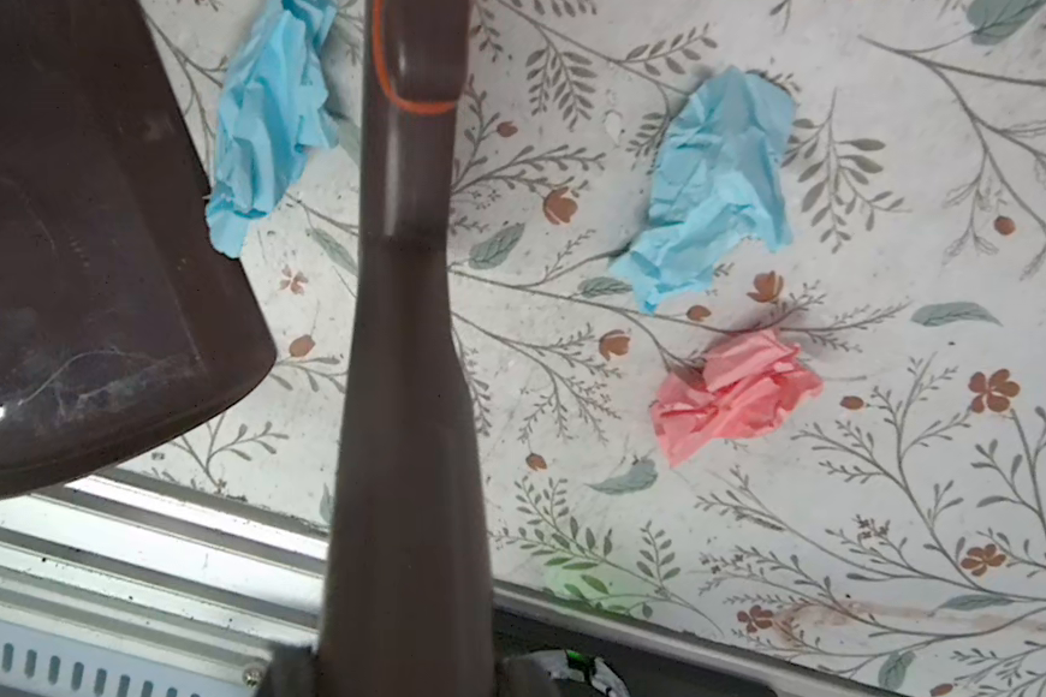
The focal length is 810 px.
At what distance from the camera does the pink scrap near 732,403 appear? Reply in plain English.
0.291 m from the camera.
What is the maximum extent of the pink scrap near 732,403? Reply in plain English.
Around 0.059 m long.
